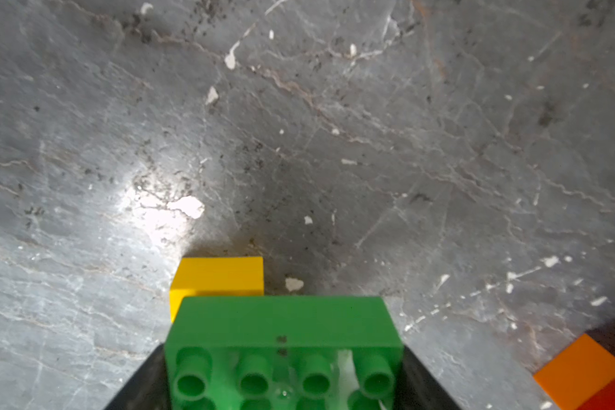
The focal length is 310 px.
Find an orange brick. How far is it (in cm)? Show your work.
Location: (578, 372)
Opposite edges: (550, 396), (607, 350)
Size in the image = sqrt((607 - 550)**2 + (396 - 350)**2) = 73 px
Real size ~ 3.2 cm
Depth = focal length * real size / size in the image = 310 * 3.2 / 73 = 13.6 cm
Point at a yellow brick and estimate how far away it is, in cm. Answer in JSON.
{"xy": [218, 275], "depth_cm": 11.5}
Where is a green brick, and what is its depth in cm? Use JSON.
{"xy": [281, 326], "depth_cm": 9.6}
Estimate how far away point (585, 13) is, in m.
0.105
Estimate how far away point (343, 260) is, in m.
0.128
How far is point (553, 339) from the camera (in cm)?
15.1
